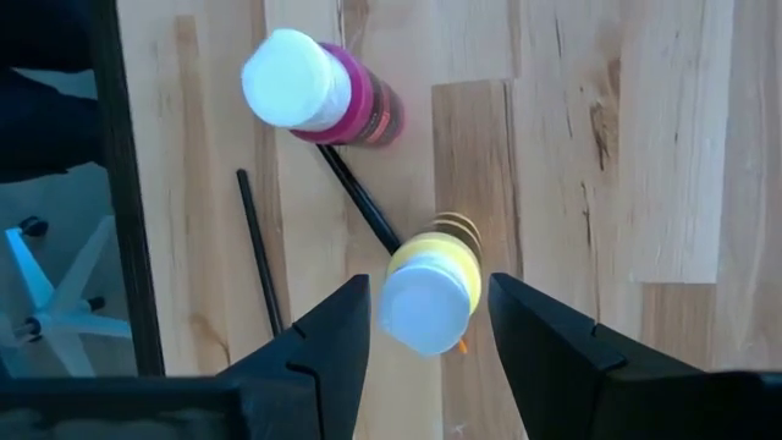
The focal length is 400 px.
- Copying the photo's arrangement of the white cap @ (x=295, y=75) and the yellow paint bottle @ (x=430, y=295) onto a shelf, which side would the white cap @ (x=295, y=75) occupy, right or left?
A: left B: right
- A
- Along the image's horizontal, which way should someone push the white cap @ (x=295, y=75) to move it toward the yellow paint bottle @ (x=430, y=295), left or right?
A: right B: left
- A
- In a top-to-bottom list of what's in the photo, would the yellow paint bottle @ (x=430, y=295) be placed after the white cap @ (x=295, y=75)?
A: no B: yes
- B
